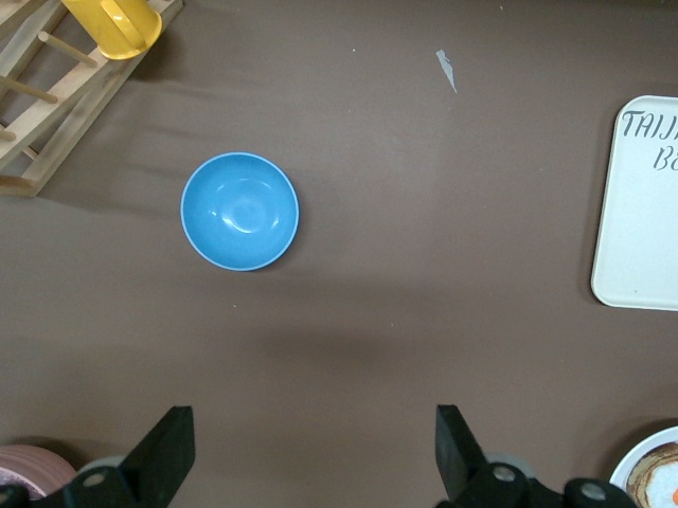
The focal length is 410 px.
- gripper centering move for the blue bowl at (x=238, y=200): Left by 11.7 centimetres, up by 10.3 centimetres.
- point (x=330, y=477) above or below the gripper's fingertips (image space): Below.
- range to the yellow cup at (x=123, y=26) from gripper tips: 42.1 centimetres.
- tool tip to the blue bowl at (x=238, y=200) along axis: 34.9 centimetres.
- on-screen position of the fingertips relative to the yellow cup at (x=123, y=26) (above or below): Below.
